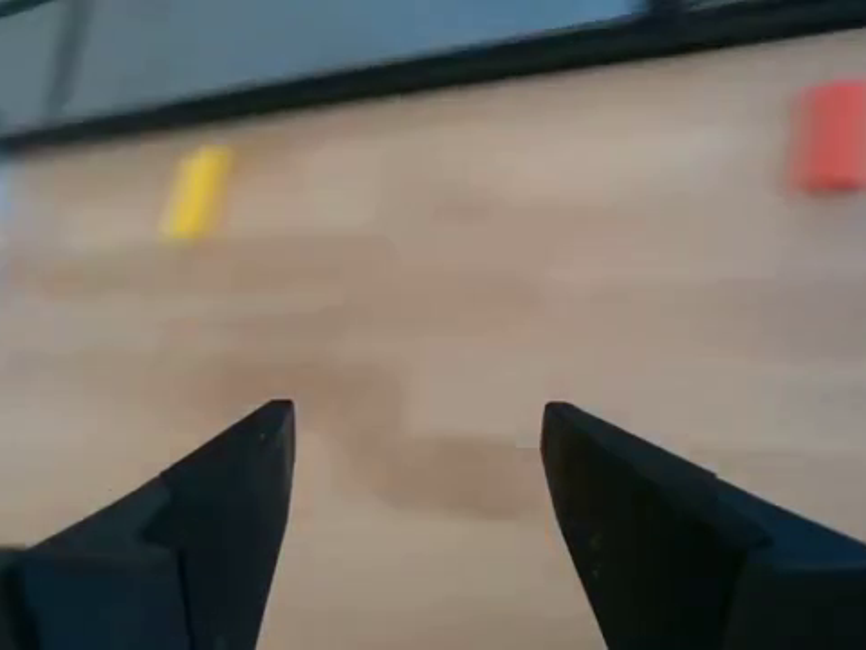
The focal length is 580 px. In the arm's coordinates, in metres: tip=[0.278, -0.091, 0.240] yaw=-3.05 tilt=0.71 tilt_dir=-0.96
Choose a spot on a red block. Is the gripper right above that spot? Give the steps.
Red block: at (843, 125)
Going straight down, the gripper lands at: (560, 452)
Gap right in the image ≈ 0.164 m
Gap up in the image ≈ 0.176 m
Image right, in the arm's axes = (cos(yaw), sin(yaw)) = (cos(-3.05), sin(-3.05)) = (-0.996, -0.091)
Image up, in the arm's axes = (-sin(yaw), cos(yaw)) = (0.091, -0.996)
Move = gap right · image right + gap up · image up = 0.164 · (-0.996, -0.091) + 0.176 · (0.091, -0.996) = (-0.147, -0.190) m
Goal = tip + move = (0.278, -0.091) + (-0.147, -0.190) = (0.131, -0.281) m
Length of the move = √((-0.147)² + (-0.190)²) = 0.240 m
Lined up (within 0.02 m)? 0.240 ≥ 0.02, so no
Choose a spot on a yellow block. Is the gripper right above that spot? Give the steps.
Yellow block: at (188, 219)
Going straight down, the gripper lands at: (560, 452)
Gap right in the image ≈ -0.271 m
Gap up in the image ≈ 0.184 m
Image right, in the arm's axes = (cos(yaw), sin(yaw)) = (cos(-3.05), sin(-3.05)) = (-0.996, -0.091)
Image up, in the arm's axes = (-sin(yaw), cos(yaw)) = (0.091, -0.996)
Move = gap right · image right + gap up · image up = -0.271 · (-0.996, -0.091) + 0.184 · (0.091, -0.996) = (0.287, -0.159) m
Goal = tip + move = (0.278, -0.091) + (0.287, -0.159) = (0.565, -0.250) m
Length of the move = √(0.287² + (-0.159)²) = 0.328 m
Lined up (within 0.02 m)? 0.328 ≥ 0.02, so no
